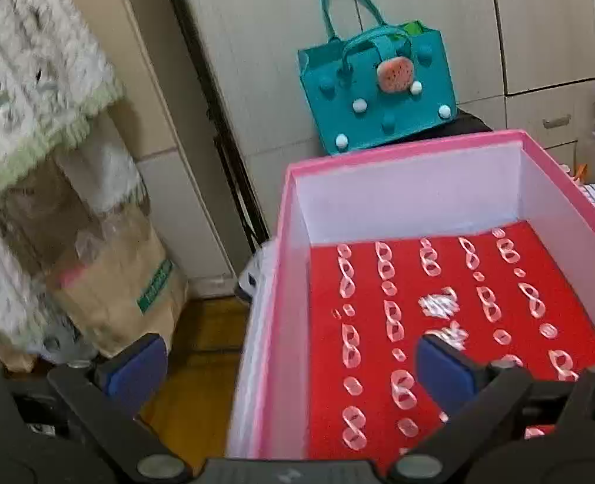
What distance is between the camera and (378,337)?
0.972ft

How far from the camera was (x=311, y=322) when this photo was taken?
0.320 m

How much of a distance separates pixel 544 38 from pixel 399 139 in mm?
538

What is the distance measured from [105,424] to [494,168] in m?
0.340

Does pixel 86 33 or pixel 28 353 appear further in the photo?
pixel 28 353

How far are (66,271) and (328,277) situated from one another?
2.933 feet

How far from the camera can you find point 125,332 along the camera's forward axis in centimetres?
98.0

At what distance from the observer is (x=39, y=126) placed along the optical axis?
729mm

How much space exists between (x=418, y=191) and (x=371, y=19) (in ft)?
2.348

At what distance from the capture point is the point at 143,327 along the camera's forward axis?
101.0cm

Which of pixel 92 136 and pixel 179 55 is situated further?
pixel 179 55

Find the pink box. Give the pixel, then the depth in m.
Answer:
(569, 221), 0.266 m

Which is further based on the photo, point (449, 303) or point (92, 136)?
point (92, 136)

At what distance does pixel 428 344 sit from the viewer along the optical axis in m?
0.135

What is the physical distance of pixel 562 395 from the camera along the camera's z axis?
8.1 cm

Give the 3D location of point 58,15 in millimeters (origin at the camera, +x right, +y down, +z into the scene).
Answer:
(-523, -498, 767)

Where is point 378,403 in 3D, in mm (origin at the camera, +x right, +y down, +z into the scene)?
(50, 98, 253)

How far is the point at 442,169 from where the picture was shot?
0.334m
